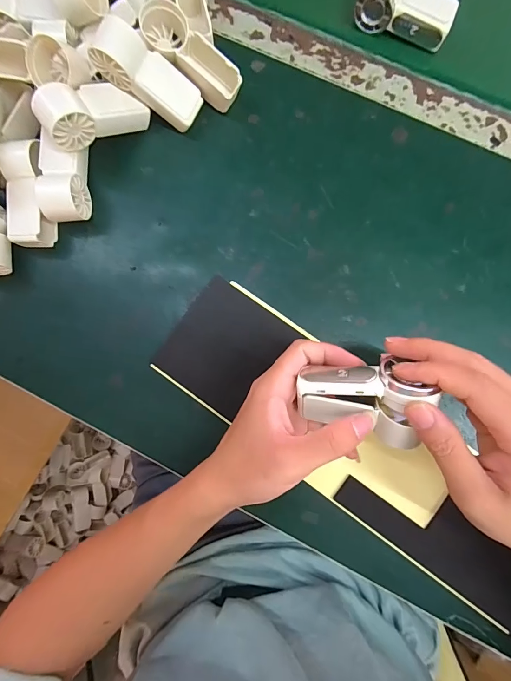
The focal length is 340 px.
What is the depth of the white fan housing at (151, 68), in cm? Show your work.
Opposite edges: (95, 32), (193, 122)
Actual size ≈ 11.9 cm
Size in pixels = sqrt((193 - 95)^2 + (122 - 32)^2) = 133 px
Depth = focal length * actual size / size in pixels = 340 * 11.9 / 133 = 30.4 cm
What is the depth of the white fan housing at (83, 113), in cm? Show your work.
Opposite edges: (32, 112), (150, 113)
Actual size ≈ 10.8 cm
Size in pixels = sqrt((150 - 32)^2 + (113 - 112)^2) = 118 px
Depth = focal length * actual size / size in pixels = 340 * 10.8 / 118 = 31.1 cm
